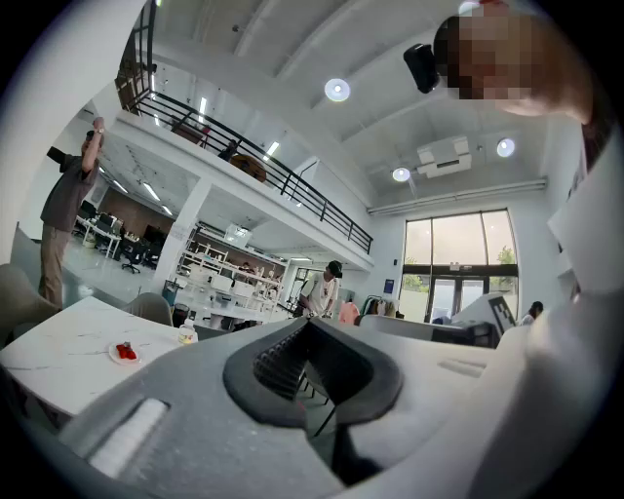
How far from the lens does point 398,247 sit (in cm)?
466.8

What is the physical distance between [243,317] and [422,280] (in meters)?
5.008

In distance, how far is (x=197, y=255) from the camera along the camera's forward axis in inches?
81.23

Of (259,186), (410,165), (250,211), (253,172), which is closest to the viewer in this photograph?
(259,186)

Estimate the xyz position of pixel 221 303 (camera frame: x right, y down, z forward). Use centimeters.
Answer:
(-160.2, 103.6, 238.2)

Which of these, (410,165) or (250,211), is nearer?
(250,211)

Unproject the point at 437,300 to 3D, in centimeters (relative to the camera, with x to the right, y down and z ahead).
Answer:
(377.3, 157.7, 340.1)

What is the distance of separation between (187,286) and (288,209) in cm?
524.5

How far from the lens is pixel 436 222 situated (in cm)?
419.0

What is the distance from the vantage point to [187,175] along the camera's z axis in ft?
6.599

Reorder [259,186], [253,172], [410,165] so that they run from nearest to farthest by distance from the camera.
[259,186] < [253,172] < [410,165]

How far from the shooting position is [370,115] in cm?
322.7

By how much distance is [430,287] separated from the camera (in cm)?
363.8

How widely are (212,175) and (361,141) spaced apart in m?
4.482

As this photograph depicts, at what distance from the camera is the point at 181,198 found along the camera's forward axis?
359.5cm

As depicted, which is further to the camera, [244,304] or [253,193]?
[244,304]

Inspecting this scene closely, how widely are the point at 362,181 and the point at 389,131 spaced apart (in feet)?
6.708

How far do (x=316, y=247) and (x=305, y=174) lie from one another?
7.628 ft

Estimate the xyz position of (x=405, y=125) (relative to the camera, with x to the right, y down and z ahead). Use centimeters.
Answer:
(272.9, -348.5, 303.0)

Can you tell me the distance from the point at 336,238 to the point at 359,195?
7.929ft

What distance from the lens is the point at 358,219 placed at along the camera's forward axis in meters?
5.156

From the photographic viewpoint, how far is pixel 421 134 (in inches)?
118.75

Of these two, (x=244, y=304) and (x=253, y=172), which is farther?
(x=244, y=304)
